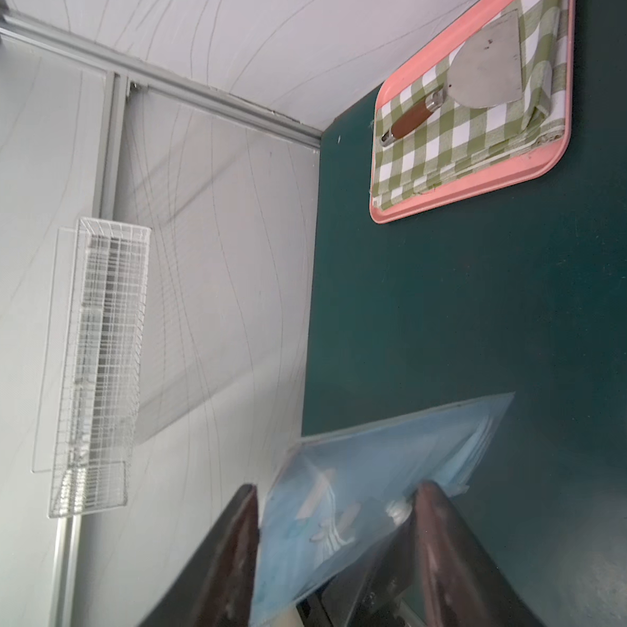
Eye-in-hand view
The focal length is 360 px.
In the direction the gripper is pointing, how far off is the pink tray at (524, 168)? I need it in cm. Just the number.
32.8
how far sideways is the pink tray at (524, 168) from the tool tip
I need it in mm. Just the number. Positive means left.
-195
